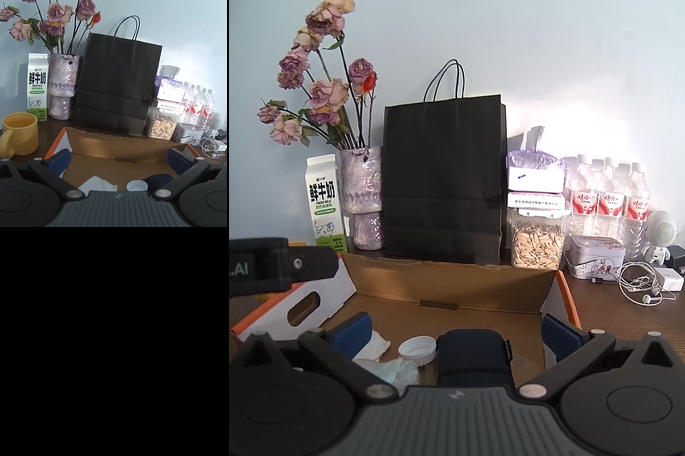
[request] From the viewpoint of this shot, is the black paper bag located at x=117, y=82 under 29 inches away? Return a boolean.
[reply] True
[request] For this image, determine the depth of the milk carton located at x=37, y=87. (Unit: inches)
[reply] 17.9 inches
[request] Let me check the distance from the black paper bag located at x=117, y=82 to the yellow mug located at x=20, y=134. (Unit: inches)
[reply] 13.3 inches
